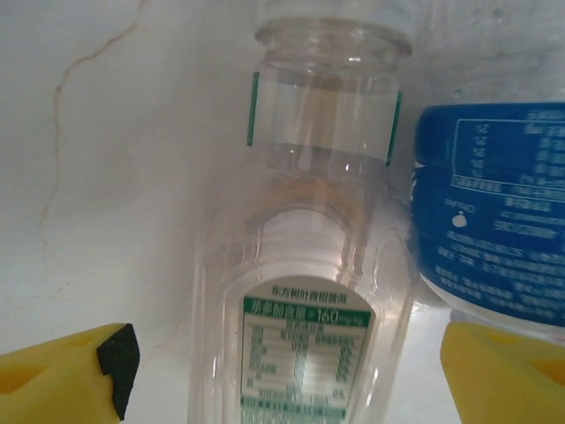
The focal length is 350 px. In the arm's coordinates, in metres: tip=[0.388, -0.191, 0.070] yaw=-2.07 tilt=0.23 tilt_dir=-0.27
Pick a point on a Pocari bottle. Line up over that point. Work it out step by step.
Pocari bottle: at (494, 221)
Spot straight below the gripper: (288, 340)
Offset right in the picture: about 0.046 m
Offset up in the picture: about 0.035 m
Picture right, in the arm's axes = (cos(yaw), sin(yaw)) = (cos(-2.07), sin(-2.07)) = (-0.479, -0.878)
Picture up, in the arm's axes = (-sin(yaw), cos(yaw)) = (0.878, -0.479)
Move = offset right * picture right + offset up * picture up = 0.046 * (-0.479, -0.878) + 0.035 * (0.878, -0.479) = (0.009, -0.057) m
Target = tip + move = (0.388, -0.191) + (0.009, -0.057) = (0.397, -0.248) m
Distance to move = sqrt(0.009^2 + (-0.057)^2) = 0.058 m
Lined up to begin with (within 0.02 m)? 0.058 >= 0.02, so no
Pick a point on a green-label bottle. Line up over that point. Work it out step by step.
Green-label bottle: at (305, 291)
Spot straight below the gripper: (288, 340)
Offset right in the picture: about 0.005 m
Offset up in the picture: about 0.020 m
Picture right, in the arm's axes = (cos(yaw), sin(yaw)) = (cos(-2.07), sin(-2.07)) = (-0.479, -0.878)
Picture up, in the arm's axes = (-sin(yaw), cos(yaw)) = (0.878, -0.479)
Move = offset right * picture right + offset up * picture up = 0.005 * (-0.479, -0.878) + 0.020 * (0.878, -0.479) = (0.015, -0.014) m
Target = tip + move = (0.388, -0.191) + (0.015, -0.014) = (0.403, -0.205) m
Distance to move = sqrt(0.015^2 + (-0.014)^2) = 0.021 m
Lined up to begin with (within 0.02 m)? 0.021 >= 0.02, so no
